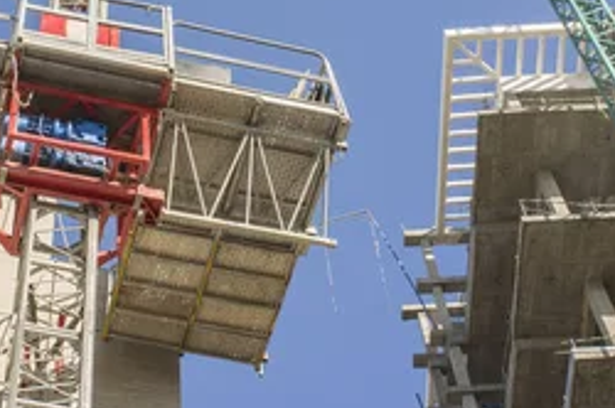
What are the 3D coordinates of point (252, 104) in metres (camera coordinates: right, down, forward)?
(-0.96, -1.72, 21.86)

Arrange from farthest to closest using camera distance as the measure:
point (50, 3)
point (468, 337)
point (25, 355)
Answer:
1. point (468, 337)
2. point (50, 3)
3. point (25, 355)

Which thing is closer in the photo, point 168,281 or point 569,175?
point 168,281

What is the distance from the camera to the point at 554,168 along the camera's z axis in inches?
1509

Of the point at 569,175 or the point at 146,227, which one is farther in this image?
the point at 569,175

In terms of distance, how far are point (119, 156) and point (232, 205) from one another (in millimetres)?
3076

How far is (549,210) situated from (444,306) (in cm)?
1006

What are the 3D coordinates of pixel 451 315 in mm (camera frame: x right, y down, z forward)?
(4977, 3880, 45718)

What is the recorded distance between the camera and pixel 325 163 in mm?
22387

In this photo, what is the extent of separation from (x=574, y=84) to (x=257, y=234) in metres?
23.8

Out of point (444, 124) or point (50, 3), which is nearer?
point (50, 3)

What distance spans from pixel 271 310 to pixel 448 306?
23222mm

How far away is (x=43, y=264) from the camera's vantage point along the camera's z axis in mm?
20635

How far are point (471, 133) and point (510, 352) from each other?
11.4m

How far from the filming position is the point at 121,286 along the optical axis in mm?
22865

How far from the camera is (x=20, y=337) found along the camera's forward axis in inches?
718

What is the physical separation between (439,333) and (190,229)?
23240 millimetres

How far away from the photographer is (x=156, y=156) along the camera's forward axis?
22.5 m

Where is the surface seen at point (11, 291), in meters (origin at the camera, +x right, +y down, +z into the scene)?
(-5.71, 1.71, 24.13)

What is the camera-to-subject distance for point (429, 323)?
45906 mm

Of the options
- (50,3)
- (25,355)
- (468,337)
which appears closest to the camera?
(25,355)

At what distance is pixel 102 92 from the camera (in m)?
21.0

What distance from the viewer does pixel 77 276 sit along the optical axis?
2056 centimetres
